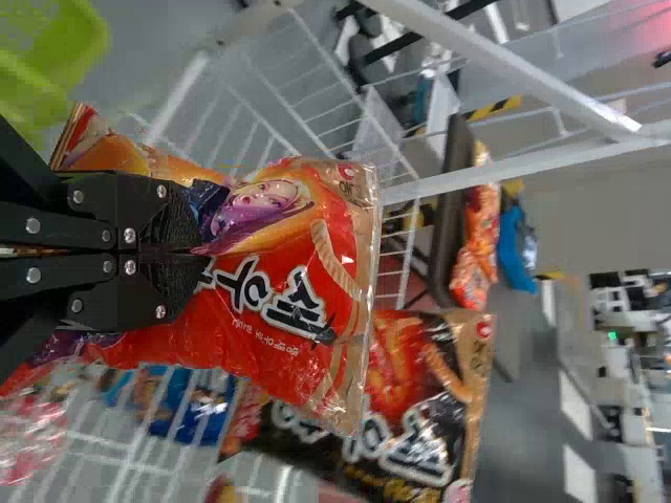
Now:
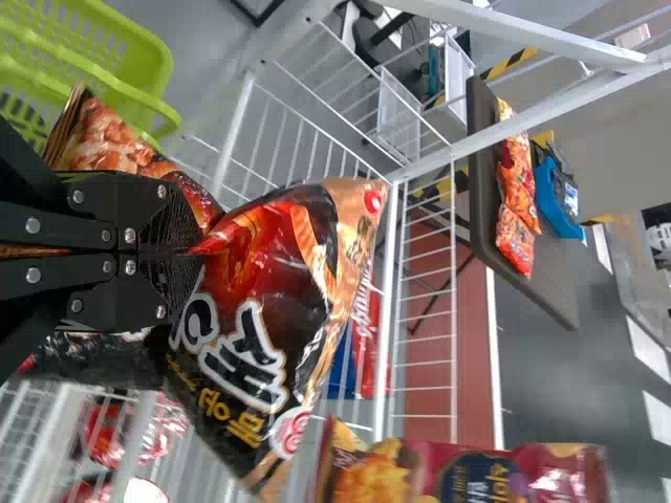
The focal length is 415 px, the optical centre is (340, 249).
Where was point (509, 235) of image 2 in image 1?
[464, 279]
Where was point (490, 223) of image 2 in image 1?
[448, 264]
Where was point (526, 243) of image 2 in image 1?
[481, 290]
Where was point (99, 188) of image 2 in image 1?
on the gripper
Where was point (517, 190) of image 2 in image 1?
[480, 235]
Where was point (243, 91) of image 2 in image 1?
[190, 71]
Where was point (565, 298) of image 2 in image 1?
[509, 349]
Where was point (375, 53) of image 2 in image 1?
[366, 72]
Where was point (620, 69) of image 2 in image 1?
[611, 135]
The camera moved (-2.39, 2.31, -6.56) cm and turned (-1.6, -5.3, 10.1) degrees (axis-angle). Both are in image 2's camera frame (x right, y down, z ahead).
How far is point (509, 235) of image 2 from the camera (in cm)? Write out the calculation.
Match in image 1: (464, 279)
Lens distortion: small
Without the rotation = (464, 279) rotated by (1.6, 5.3, -10.1) degrees = (509, 242)
Shift in y = 242 - 235 = 7 px, too small to triangulate
Depth ≈ 121.9 cm
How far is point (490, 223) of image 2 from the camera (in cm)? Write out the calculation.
Match in image 1: (448, 264)
Lens distortion: small
Without the rotation = (448, 264) rotated by (1.6, 5.3, -10.1) degrees = (490, 230)
Shift in y = 230 - 223 = 7 px, too small to triangulate
Depth ≈ 121.7 cm
